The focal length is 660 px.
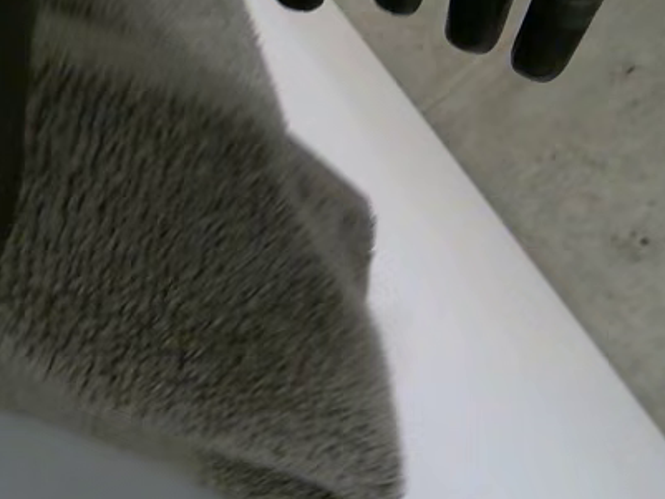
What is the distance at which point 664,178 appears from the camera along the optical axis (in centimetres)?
50.9

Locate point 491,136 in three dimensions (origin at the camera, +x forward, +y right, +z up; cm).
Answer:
(58.1, 13.9, 10.0)

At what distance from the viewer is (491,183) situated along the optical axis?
0.580 metres

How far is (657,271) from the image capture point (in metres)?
0.512

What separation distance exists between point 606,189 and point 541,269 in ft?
0.266

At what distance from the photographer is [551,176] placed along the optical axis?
55.4 centimetres

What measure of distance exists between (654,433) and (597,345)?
0.240ft

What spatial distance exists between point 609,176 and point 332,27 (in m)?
0.272

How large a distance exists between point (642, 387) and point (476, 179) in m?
0.210

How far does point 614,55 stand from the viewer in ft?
1.730

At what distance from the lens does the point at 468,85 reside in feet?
1.943

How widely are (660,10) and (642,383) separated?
286 millimetres

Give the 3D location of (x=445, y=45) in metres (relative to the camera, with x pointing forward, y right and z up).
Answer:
(0.604, 0.104, 0.189)

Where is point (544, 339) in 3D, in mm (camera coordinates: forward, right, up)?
(471, 147, -62)

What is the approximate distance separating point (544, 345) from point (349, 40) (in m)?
0.327

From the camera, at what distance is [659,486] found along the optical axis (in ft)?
1.434

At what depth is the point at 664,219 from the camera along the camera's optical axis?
510mm

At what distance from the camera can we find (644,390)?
1.693ft
